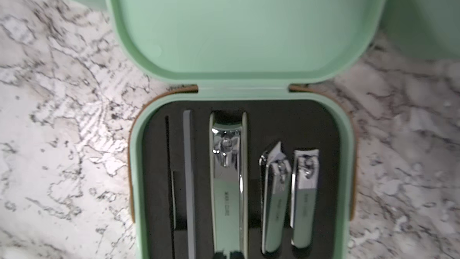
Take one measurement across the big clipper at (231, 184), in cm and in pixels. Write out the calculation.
Physical size ≈ 1.9 cm
Endpoints: (211, 184), (247, 184)
Size in the image = 247 − 211 = 36 px
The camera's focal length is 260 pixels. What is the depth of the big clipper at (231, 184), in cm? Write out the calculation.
Depth = focal length × physical size ÷ size in the image = 260 × 1.9 ÷ 36 = 13.7 cm
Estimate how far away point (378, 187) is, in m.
0.151
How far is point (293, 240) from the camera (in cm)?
14.1
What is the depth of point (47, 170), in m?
0.146
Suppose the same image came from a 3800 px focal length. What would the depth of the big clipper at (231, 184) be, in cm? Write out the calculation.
Depth = focal length × physical size ÷ size in the image = 3800 × 1.9 ÷ 36 = 200.6 cm
